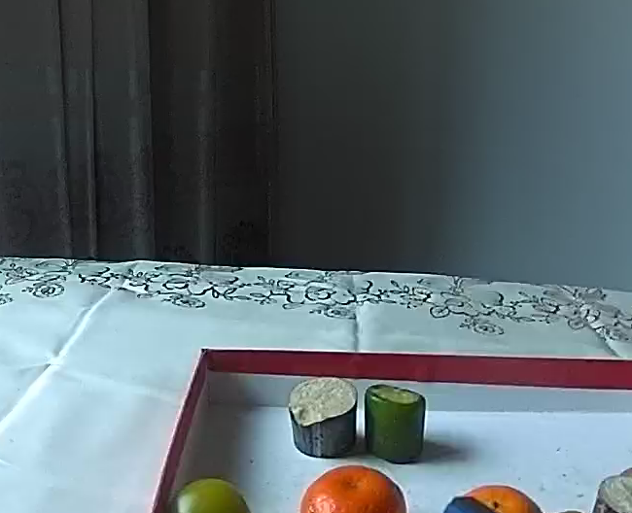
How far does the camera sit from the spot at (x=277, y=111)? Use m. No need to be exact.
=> It's 1.37m away.
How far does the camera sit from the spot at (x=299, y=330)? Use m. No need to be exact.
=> It's 0.53m away.
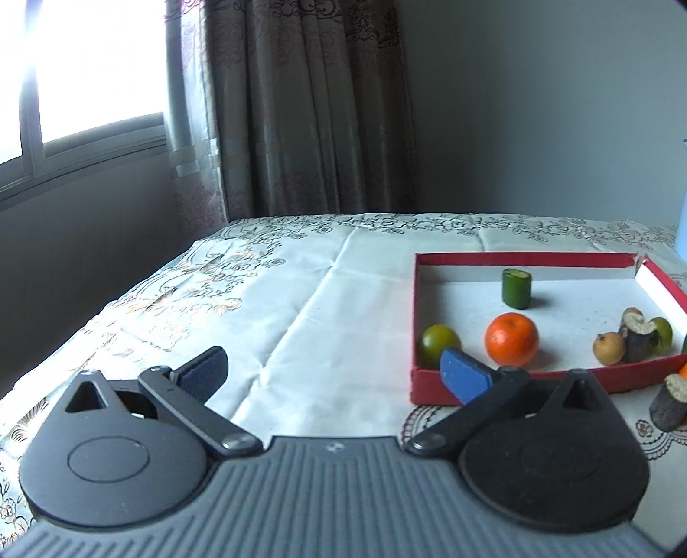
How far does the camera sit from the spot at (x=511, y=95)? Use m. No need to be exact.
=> It's 0.87m away.
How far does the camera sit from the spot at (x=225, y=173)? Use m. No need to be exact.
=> It's 0.65m away.
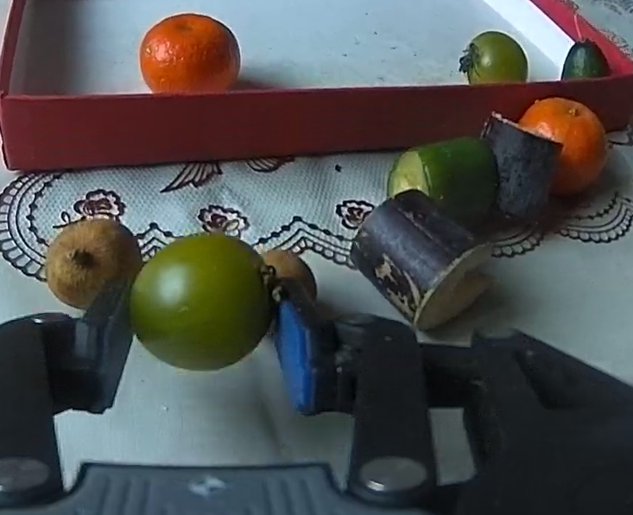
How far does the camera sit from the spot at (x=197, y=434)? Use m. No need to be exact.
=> It's 0.17m away.
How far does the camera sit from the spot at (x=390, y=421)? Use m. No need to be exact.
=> It's 0.08m away.
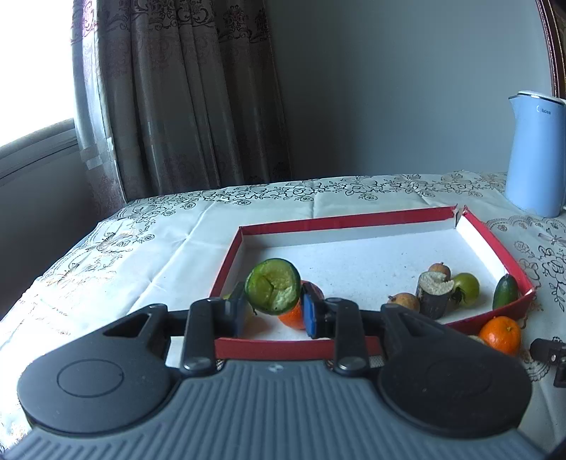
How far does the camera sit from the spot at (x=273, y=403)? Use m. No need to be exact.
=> It's 0.05m away.
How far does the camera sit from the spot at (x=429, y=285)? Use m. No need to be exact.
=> It's 0.20m away.
